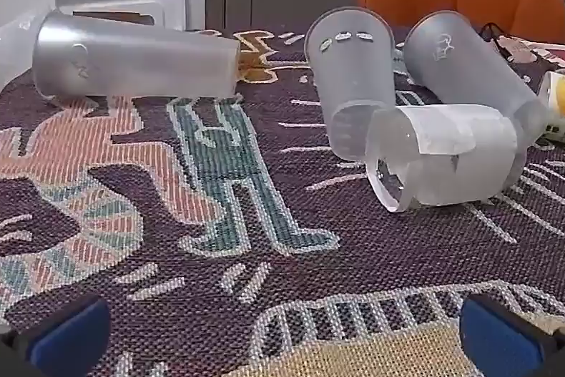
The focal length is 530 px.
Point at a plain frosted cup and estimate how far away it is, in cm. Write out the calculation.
Location: (350, 43)
Edge pixels: (317, 92), (392, 73)
Size in pixels = √((392 - 317)² + (92 - 73)²) = 77 px
Physical size ≈ 6.3 cm
Distance from the camera = focal length · physical size / size in pixels = 530 · 6.3 / 77 = 43.4 cm
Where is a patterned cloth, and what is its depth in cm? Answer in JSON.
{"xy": [274, 305], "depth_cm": 27.3}
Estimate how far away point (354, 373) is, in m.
0.24
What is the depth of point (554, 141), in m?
0.45
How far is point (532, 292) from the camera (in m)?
0.29
